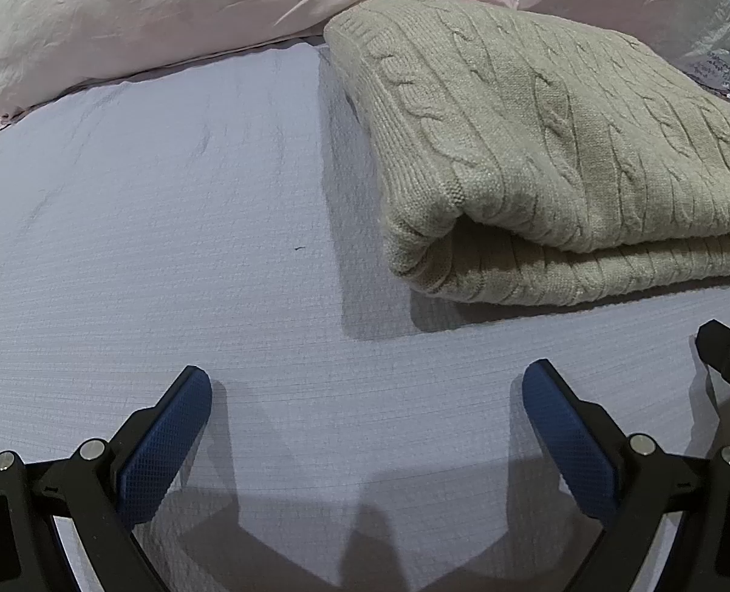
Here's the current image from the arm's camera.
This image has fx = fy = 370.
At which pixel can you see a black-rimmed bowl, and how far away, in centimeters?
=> This image doesn't seem to have a black-rimmed bowl in it.
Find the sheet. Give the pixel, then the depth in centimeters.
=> (126, 244), 14.4 cm
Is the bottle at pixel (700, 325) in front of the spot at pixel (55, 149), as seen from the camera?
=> The camera can't see the bottle from here.
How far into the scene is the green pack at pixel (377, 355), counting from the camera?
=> I'd need a view that shows the green pack, and this one doesn't.
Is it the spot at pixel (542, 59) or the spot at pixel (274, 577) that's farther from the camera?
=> It's the spot at pixel (542, 59).
